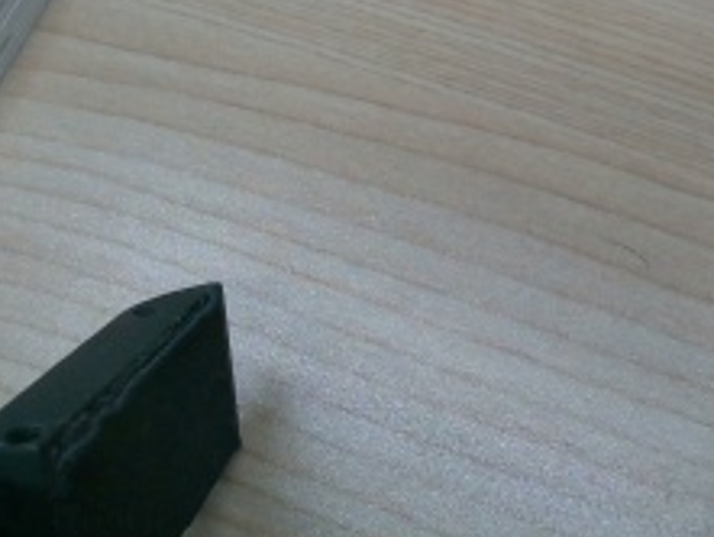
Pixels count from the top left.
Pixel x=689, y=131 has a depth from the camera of 11.4 centimeters.
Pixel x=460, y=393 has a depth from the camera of 10.0 centimeters.
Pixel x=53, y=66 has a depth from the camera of 14.3 centimeters.
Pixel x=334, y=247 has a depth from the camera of 11.5 centimeters.
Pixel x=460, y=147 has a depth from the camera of 12.0 centimeters.
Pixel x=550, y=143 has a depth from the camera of 11.7 centimeters.
